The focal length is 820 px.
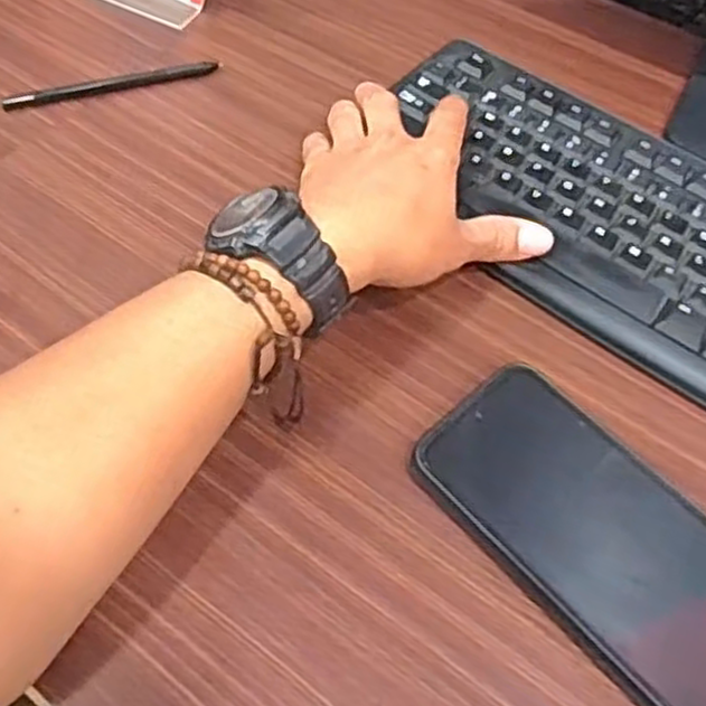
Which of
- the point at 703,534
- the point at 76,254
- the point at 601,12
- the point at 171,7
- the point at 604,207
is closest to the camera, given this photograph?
the point at 703,534

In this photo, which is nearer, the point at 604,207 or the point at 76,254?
the point at 76,254

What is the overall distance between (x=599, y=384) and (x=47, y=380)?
260mm

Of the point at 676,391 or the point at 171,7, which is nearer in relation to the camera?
the point at 676,391

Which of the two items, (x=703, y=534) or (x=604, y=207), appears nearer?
(x=703, y=534)

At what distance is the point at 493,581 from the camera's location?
0.358 metres

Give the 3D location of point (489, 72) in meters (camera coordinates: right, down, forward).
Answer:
(0.086, -0.181, 0.517)

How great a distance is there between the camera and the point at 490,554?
363mm

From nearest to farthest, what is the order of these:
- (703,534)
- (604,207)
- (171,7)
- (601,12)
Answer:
(703,534) < (604,207) < (171,7) < (601,12)

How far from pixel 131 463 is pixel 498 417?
17.0 centimetres

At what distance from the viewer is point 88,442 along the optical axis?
0.282 m

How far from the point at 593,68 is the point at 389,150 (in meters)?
0.269

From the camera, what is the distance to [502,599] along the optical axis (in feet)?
1.163

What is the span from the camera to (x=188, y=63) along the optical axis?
50.3 cm

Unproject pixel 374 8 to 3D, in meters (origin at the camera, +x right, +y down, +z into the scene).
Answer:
(0.016, -0.258, 0.586)

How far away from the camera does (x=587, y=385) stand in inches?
16.43

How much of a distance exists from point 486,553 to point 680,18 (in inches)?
19.35

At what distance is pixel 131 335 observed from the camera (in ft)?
0.998

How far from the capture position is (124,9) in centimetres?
52.9

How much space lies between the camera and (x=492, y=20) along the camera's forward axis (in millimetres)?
603

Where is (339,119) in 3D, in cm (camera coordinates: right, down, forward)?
(-0.8, -13.1, 44.2)

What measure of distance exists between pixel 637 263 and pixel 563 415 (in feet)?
0.352

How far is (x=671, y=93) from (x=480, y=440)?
339mm
